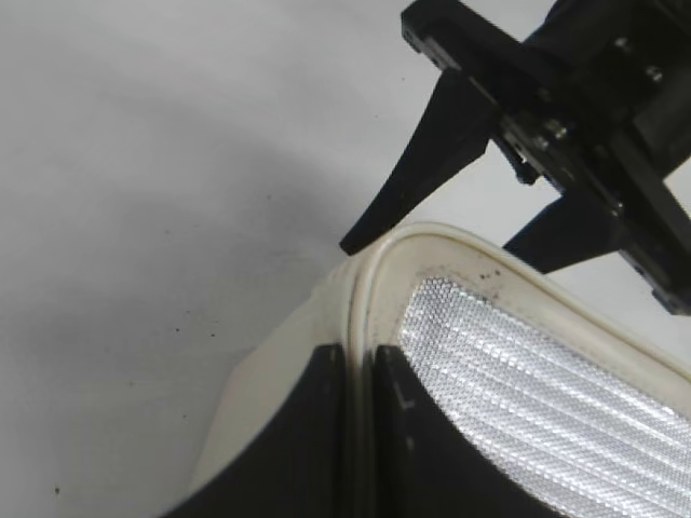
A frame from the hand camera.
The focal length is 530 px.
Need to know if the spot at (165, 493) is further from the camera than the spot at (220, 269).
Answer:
Nope
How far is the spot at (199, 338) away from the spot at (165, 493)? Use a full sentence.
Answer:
Measured point to point, the spot at (199, 338) and the spot at (165, 493) are 2.8 inches apart.
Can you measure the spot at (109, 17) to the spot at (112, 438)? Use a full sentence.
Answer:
In the real scene, the spot at (109, 17) and the spot at (112, 438) are separated by 9.2 inches, point to point.
